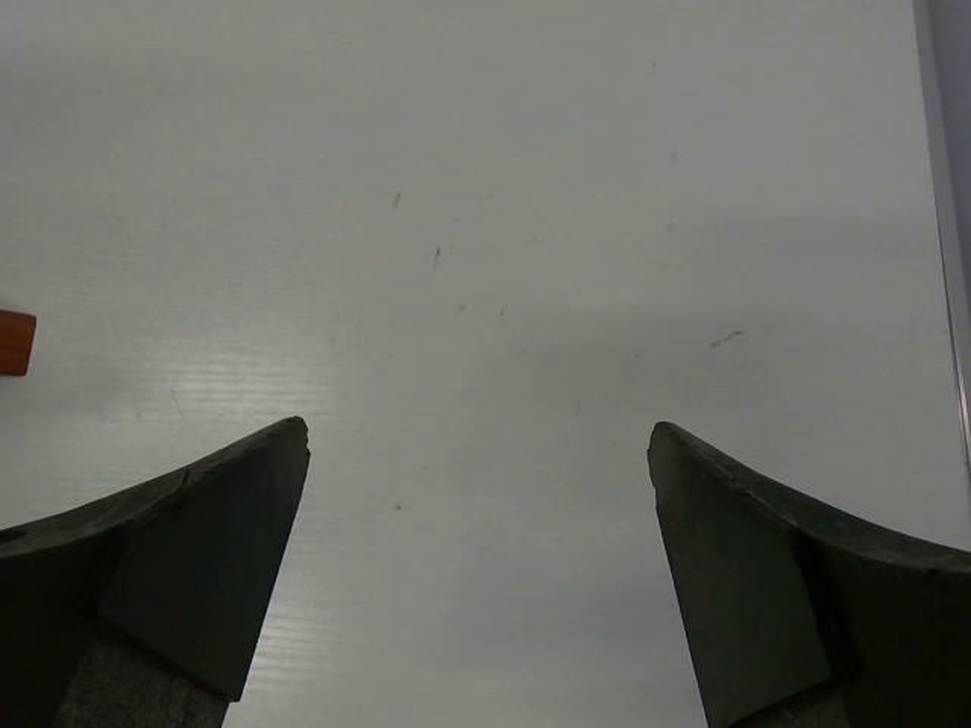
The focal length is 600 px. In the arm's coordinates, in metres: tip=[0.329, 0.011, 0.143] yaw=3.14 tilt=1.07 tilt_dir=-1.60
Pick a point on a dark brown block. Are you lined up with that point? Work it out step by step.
Dark brown block: pixel (18, 326)
Going straight down, the gripper lands at: (478, 455)
Offset right in the picture: about -0.215 m
Offset up in the picture: about 0.058 m
Picture right, in the arm's axes = (cos(yaw), sin(yaw)) = (cos(3.14), sin(3.14)) = (-1.000, 0.002)
Picture up, in the arm's axes = (-sin(yaw), cos(yaw)) = (-0.002, -1.000)
Move = offset right * picture right + offset up * picture up = -0.215 * (-1.000, 0.002) + 0.058 * (-0.002, -1.000) = (0.215, -0.058) m
Goal = tip + move = (0.329, 0.011) + (0.215, -0.058) = (0.544, -0.047) m
Length of the move = sqrt(0.215^2 + (-0.058)^2) = 0.223 m
Lined up (within 0.02 m)? 0.223 >= 0.02, so no
